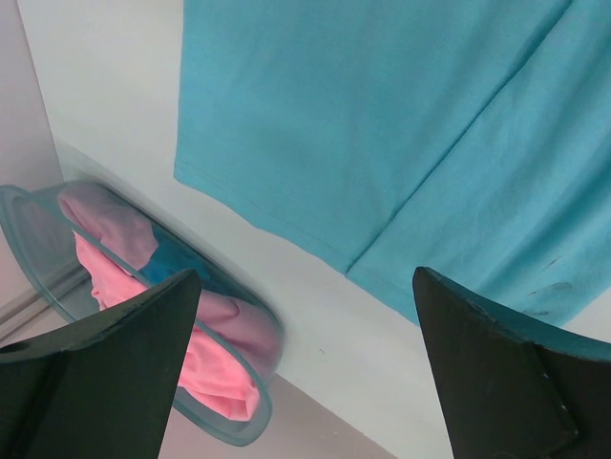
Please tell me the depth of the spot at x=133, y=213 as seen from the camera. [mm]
385
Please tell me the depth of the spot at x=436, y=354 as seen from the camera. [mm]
124
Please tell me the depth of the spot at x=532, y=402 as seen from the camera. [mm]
71
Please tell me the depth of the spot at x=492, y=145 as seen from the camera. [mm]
189
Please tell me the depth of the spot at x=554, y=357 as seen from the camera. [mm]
65
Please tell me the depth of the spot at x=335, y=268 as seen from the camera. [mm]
298
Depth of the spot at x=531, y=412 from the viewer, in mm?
72
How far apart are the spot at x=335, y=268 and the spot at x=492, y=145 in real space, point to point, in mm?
149
